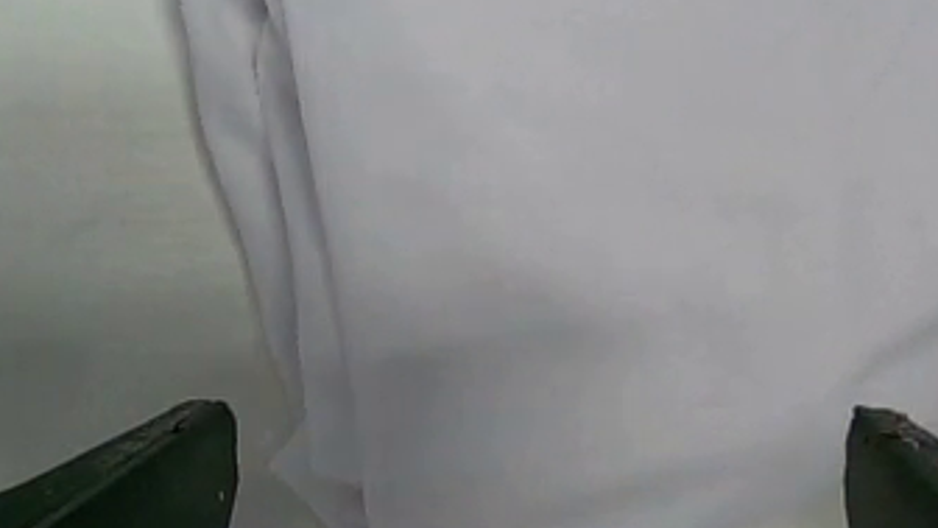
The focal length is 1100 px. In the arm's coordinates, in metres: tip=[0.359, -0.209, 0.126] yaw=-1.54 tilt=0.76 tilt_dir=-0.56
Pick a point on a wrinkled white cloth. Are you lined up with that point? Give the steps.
Wrinkled white cloth: pixel (640, 43)
Spot straight below the gripper: (318, 258)
Offset right in the picture ≈ 0.081 m
Offset up in the picture ≈ 0.046 m
Picture right, in the arm's axes = (cos(yaw), sin(yaw)) = (cos(-1.54), sin(-1.54)) = (0.031, -1.000)
Picture up, in the arm's axes = (-sin(yaw), cos(yaw)) = (1.000, 0.031)
Move = offset right · picture right + offset up · picture up = 0.081 · (0.031, -1.000) + 0.046 · (1.000, 0.031) = (0.049, -0.080) m
New position = tip + move = (0.359, -0.209) + (0.049, -0.080) = (0.408, -0.289) m
Length of the move = √(0.049² + (-0.080)²) = 0.094 m
Lined up (within 0.02 m)? 0.094 ≥ 0.02, so no
